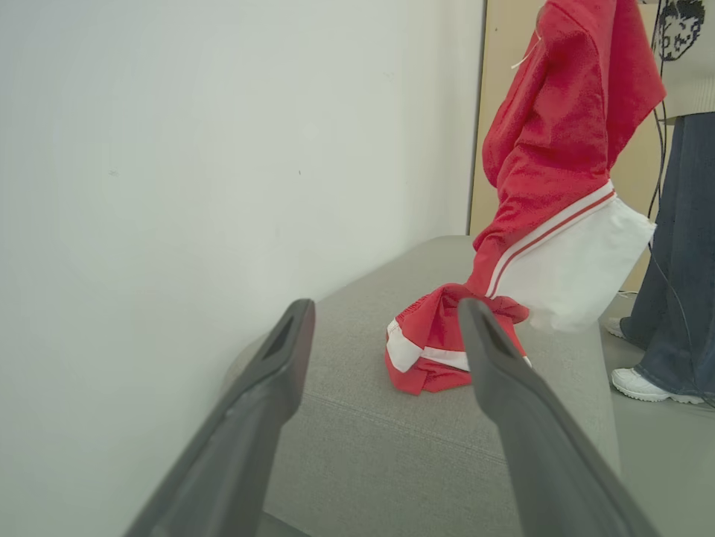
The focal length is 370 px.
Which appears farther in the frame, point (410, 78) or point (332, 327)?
point (410, 78)

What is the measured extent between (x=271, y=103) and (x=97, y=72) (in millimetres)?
246

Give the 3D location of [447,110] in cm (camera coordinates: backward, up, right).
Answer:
(-118.4, 52.8, 30.2)

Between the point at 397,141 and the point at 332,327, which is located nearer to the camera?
the point at 332,327

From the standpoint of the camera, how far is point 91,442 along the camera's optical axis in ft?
1.52

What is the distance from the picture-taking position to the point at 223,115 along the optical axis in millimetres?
523

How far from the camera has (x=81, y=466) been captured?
1.502ft

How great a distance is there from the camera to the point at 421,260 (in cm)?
94.1

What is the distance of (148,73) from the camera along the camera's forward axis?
42.9 centimetres

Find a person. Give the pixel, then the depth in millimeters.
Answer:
(706, 247), 693 millimeters

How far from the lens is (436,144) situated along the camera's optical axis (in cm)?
116.2

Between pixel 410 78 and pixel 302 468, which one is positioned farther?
pixel 410 78

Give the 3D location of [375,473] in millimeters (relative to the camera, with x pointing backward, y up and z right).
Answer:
(-416, -233, 21)

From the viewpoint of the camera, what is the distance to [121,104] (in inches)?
16.36

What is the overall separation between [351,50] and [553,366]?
0.67 meters

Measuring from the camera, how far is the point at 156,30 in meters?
0.42

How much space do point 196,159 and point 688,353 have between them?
3.694 ft

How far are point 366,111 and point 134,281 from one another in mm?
573
